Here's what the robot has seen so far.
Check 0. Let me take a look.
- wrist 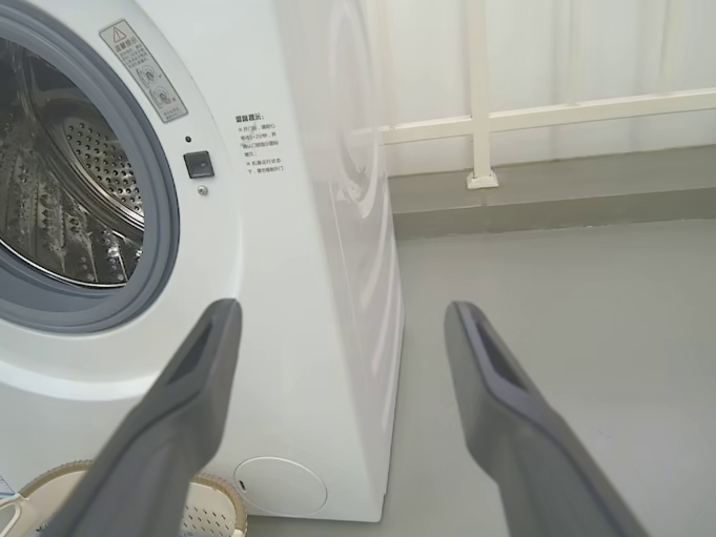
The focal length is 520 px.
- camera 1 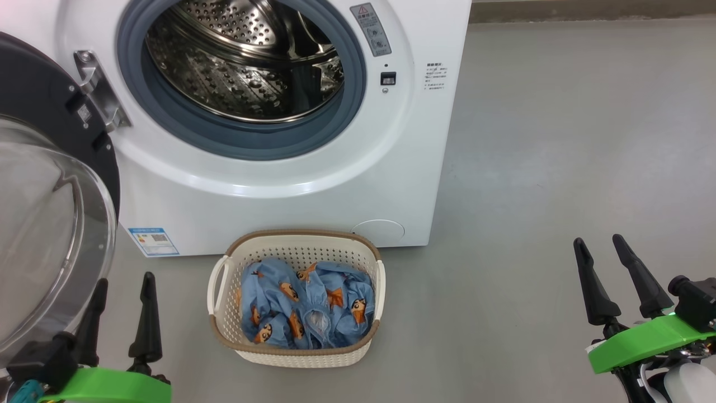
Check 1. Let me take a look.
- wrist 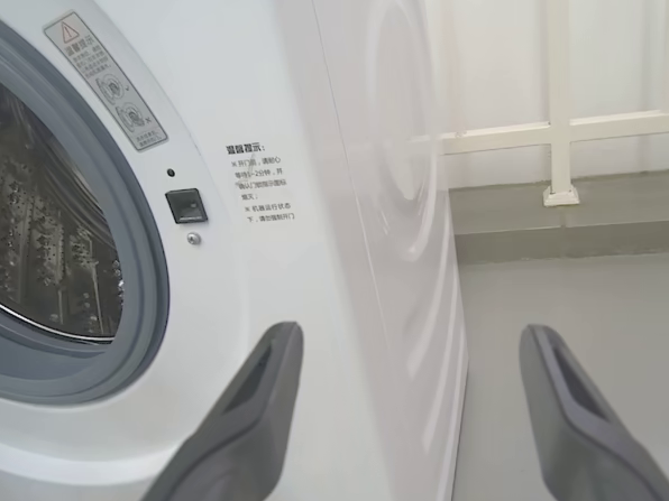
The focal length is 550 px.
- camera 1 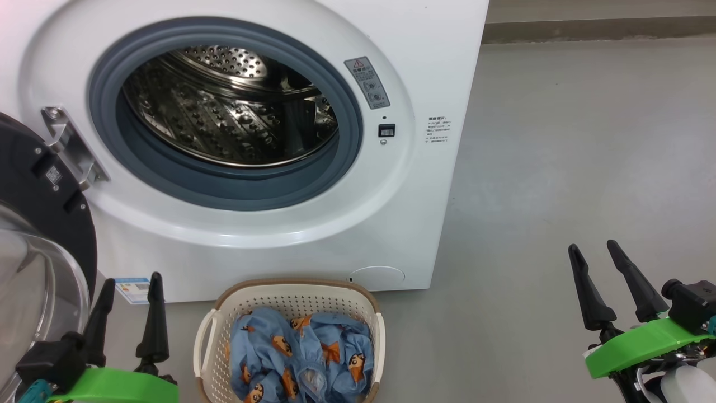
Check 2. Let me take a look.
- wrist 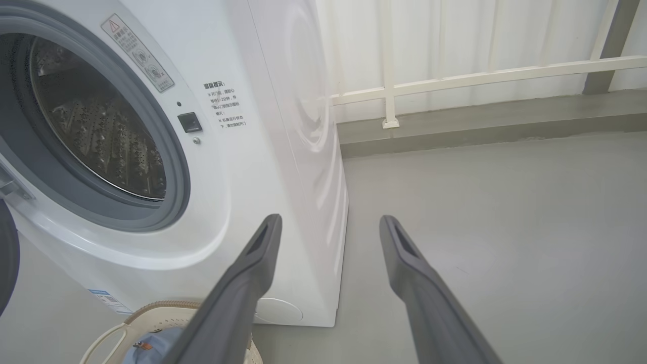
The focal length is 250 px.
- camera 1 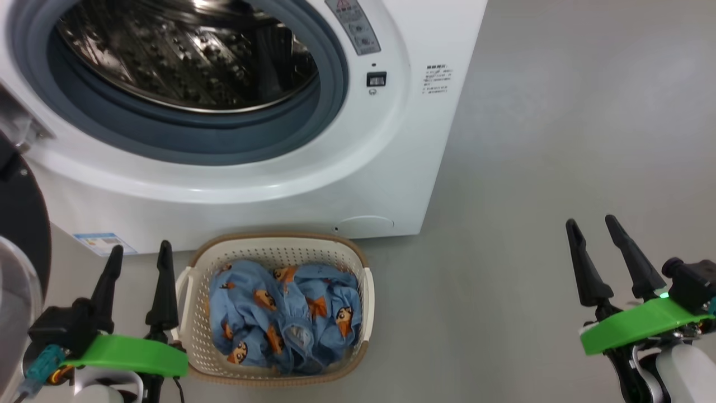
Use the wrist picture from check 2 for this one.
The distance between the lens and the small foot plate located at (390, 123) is 113 cm.
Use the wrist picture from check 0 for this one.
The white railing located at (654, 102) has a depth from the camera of 120 cm.
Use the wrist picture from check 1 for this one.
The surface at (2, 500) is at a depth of 56 cm.
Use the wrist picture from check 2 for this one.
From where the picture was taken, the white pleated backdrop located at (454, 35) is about 95 cm away.
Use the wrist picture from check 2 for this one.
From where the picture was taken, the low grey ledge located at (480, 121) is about 100 cm away.
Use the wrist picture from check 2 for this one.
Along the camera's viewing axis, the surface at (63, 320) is 69 cm out.
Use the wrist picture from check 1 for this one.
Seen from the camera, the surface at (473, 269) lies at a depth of 114 cm.
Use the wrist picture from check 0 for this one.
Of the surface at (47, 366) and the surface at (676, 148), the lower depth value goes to the surface at (47, 366).
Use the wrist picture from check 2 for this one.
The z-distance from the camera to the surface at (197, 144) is 30 cm.
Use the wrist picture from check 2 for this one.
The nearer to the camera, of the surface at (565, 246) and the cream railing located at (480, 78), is the surface at (565, 246).
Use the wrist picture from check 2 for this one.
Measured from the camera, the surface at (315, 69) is 49 cm away.
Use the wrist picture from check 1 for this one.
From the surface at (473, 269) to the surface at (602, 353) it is 37 cm.
